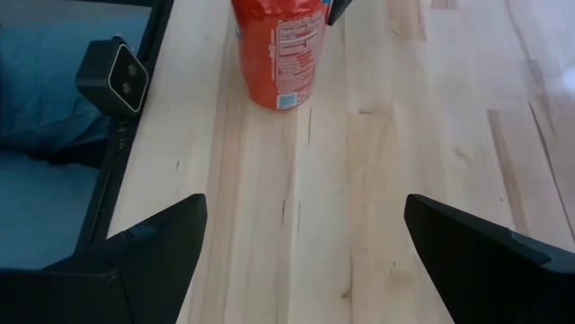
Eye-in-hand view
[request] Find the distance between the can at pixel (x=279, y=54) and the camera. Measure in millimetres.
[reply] 195 millimetres
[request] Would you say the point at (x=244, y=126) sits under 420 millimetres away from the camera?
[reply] yes
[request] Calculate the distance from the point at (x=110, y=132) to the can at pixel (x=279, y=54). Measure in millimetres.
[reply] 164 millimetres
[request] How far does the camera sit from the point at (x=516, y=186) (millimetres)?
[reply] 244 millimetres
